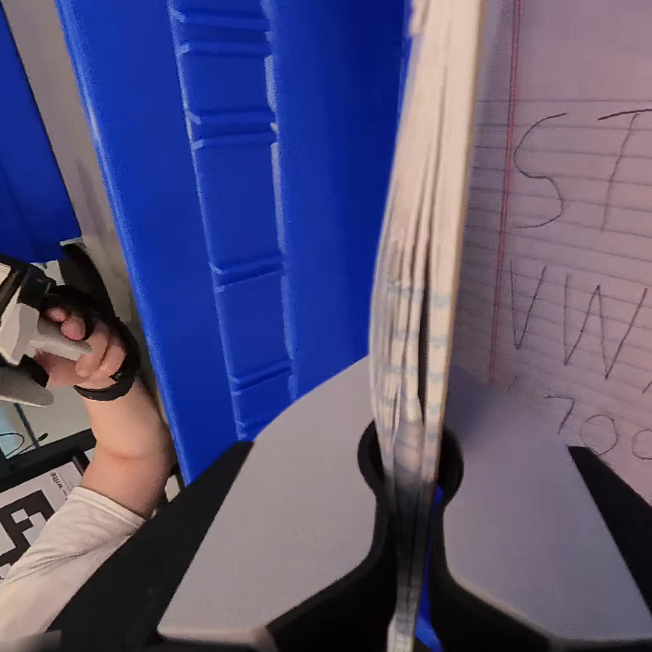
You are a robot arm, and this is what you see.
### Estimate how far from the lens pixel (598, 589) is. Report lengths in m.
0.058 meters.

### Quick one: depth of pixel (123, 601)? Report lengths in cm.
Maybe 6.6 centimeters.

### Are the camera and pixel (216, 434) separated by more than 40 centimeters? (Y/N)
N

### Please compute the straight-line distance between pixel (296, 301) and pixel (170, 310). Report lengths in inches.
roughly 1.9 inches

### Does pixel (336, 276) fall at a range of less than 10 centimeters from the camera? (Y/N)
N

